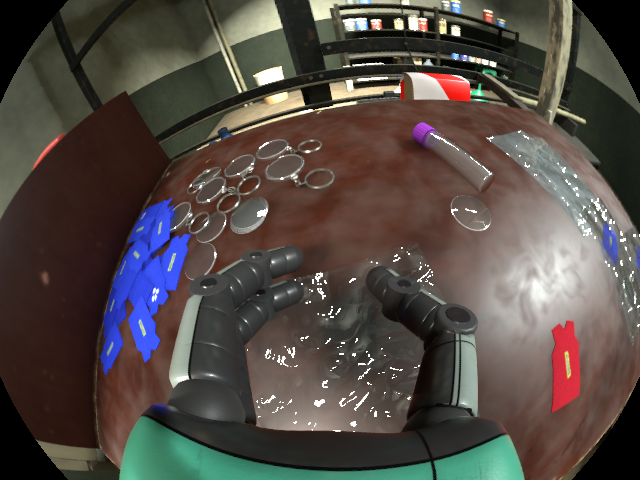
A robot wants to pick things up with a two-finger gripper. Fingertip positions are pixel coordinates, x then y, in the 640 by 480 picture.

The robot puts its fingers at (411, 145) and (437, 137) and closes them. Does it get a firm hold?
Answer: Yes

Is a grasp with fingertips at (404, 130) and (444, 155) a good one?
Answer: Yes

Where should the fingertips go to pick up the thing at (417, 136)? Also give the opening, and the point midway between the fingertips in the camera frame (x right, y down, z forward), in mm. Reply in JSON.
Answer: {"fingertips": [[408, 133], [444, 148]], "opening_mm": 50, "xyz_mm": [125, -117, 206]}

